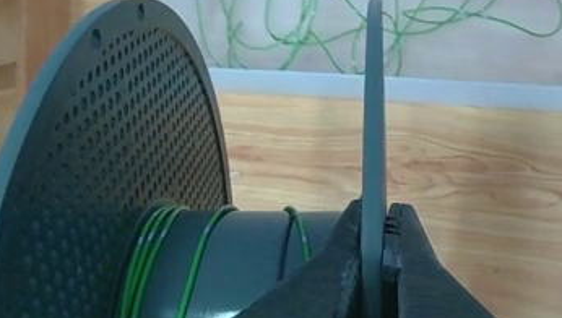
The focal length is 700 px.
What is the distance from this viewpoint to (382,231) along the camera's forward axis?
0.117 metres

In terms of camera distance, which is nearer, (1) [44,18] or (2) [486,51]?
(2) [486,51]

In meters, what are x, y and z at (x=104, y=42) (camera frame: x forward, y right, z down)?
(0.162, -0.038, -0.026)

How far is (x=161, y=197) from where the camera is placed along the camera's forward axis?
0.188 meters

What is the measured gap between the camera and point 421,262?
106mm

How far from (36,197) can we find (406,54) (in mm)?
373

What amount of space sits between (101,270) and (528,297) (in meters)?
0.332

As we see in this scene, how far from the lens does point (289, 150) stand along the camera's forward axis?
503mm

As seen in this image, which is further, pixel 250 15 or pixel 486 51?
pixel 250 15

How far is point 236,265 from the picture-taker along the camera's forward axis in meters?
0.179

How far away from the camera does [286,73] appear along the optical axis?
1.478 feet

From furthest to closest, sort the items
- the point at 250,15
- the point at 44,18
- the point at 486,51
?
the point at 44,18 → the point at 250,15 → the point at 486,51

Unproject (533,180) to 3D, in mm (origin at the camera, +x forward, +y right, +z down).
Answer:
(434, 164, 15)

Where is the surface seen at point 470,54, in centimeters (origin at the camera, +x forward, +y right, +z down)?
(46.2, 13.0, -7.2)

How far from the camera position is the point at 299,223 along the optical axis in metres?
0.185

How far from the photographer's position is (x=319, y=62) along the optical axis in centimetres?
50.0

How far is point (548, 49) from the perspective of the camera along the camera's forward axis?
44.3cm

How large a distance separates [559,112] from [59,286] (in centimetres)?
37.0

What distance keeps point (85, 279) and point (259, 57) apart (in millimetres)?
379

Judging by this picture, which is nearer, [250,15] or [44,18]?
[250,15]

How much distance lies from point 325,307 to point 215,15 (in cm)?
47.2

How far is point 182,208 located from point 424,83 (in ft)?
0.871

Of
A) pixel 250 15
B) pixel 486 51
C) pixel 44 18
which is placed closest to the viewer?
pixel 486 51
